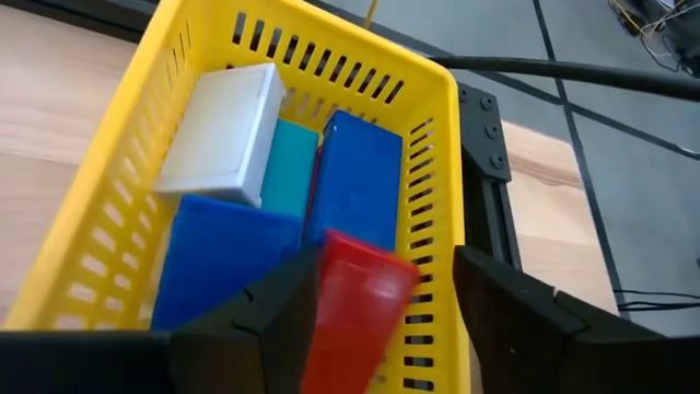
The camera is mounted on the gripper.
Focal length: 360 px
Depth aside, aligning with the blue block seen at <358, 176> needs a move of 0.3 in to the left and 0.5 in up.
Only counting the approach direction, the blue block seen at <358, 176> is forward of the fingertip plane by 1.8 in.
